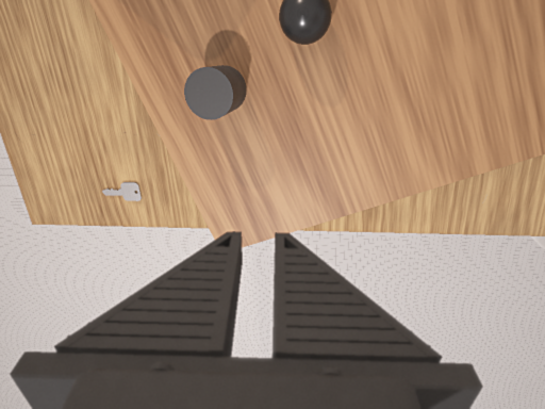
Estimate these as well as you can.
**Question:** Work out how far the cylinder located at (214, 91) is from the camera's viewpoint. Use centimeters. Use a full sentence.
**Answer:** The cylinder located at (214, 91) sits 30.0 centimeters from the camera.

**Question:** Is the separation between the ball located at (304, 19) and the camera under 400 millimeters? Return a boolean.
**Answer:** true

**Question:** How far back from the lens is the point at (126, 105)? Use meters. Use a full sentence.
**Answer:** The camera is separated from the point at (126, 105) by 0.369 meters.

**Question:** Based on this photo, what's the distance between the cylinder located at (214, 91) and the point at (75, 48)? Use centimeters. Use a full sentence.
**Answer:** The vector from the cylinder located at (214, 91) to the point at (75, 48) has a length of 16.9 centimeters.

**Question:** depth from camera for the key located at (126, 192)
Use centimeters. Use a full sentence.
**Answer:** From where the picture was taken, the key located at (126, 192) is about 40.6 centimeters away.

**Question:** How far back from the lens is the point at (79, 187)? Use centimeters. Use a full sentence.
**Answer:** From the lens, the point at (79, 187) is about 41.8 centimeters away.

